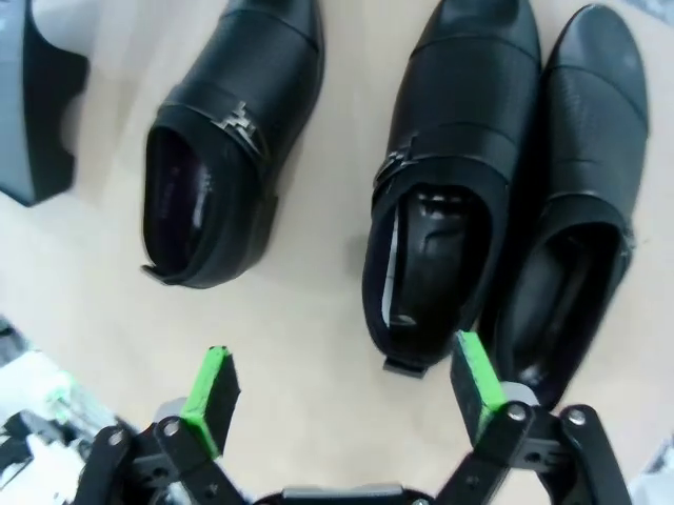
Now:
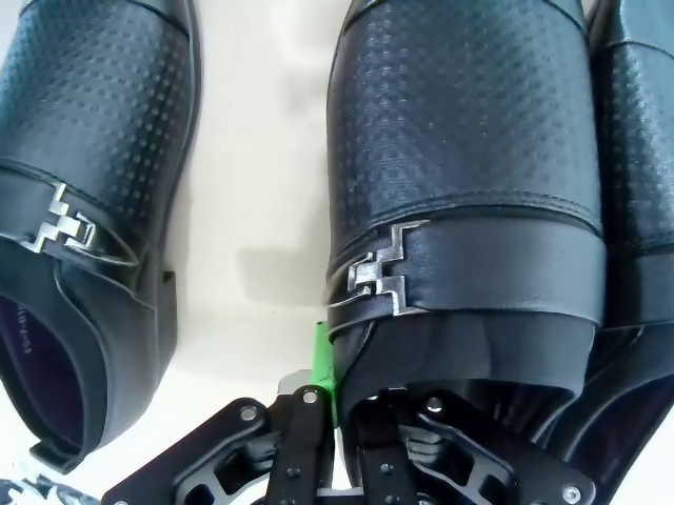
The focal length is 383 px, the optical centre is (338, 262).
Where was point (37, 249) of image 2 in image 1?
[222, 127]
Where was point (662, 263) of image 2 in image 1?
[564, 169]
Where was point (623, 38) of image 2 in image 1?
[560, 64]
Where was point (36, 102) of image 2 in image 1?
[233, 61]
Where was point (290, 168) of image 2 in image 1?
[364, 137]
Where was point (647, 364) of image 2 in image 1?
[553, 220]
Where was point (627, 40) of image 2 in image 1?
[562, 64]
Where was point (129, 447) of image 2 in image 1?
[187, 357]
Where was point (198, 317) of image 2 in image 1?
[285, 232]
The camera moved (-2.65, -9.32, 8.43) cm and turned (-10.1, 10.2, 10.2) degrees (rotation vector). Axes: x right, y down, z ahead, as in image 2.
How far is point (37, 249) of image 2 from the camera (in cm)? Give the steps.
Same point in image 1: (222, 127)
Lens distortion: too large to triangulate
Depth by eye ≈ 9.3 cm
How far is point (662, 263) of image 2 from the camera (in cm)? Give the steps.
Same point in image 1: (564, 169)
Lens distortion: too large to triangulate
Depth by eye ≈ 8.5 cm
